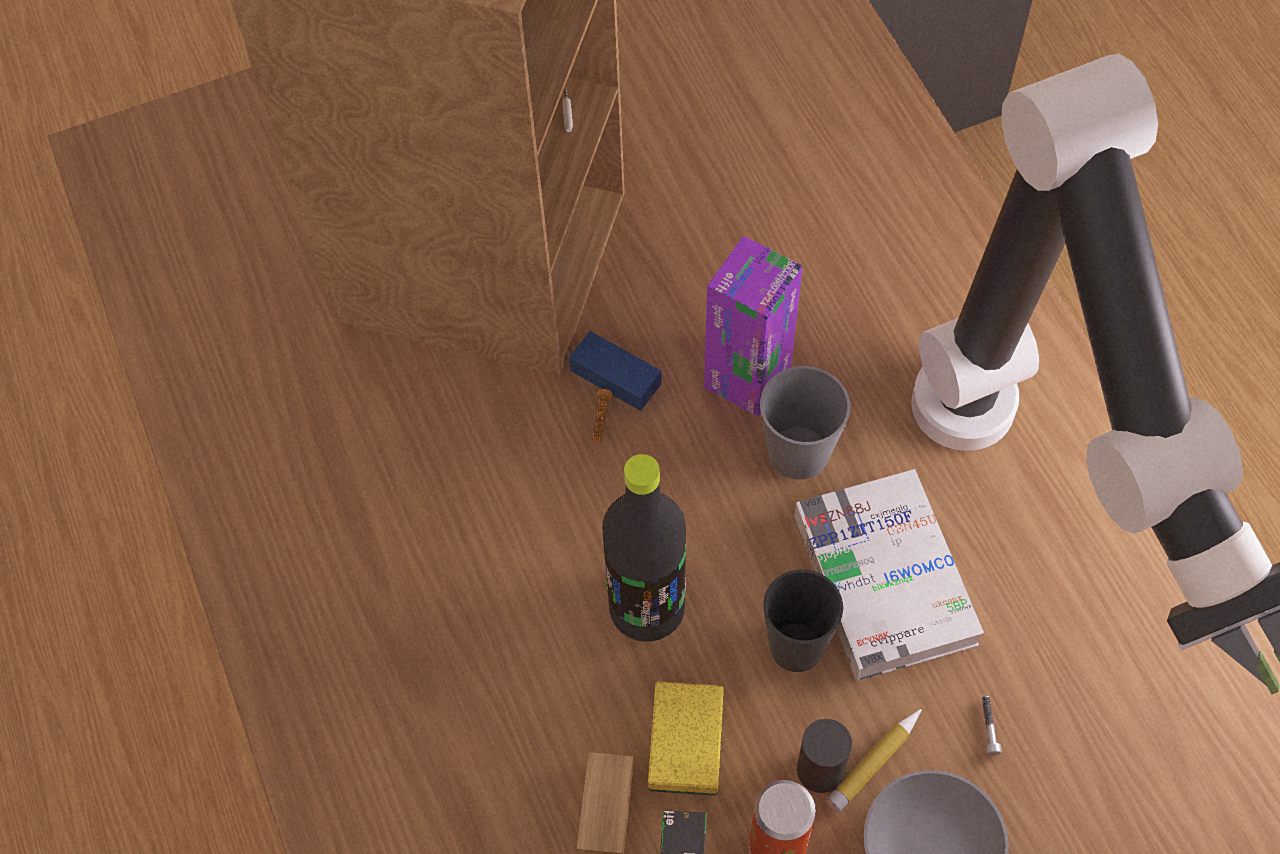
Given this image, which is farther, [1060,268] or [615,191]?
[1060,268]

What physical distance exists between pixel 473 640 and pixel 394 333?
36.9 centimetres

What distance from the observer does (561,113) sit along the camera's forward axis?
179.4cm

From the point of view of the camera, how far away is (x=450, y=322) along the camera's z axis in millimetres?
1836

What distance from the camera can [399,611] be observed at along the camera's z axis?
1744 mm

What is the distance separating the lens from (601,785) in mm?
1622

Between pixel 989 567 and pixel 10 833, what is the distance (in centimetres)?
139.2

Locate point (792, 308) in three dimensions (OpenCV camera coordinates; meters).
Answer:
(0.153, -0.119, 1.741)

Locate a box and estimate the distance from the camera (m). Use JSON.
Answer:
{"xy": [750, 322], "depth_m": 1.692}

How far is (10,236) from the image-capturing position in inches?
110.25

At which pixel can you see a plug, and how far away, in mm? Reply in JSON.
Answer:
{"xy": [567, 112], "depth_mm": 1784}

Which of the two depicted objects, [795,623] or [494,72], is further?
[795,623]

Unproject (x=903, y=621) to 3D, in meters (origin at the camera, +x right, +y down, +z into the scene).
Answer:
(0.256, 0.189, 1.693)

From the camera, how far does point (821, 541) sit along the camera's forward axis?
1.735 metres

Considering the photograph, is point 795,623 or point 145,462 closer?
point 795,623

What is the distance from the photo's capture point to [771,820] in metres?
1.500

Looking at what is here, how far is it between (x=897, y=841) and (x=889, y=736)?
0.098 meters

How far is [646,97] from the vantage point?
6.716 ft

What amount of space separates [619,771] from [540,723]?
0.102 m
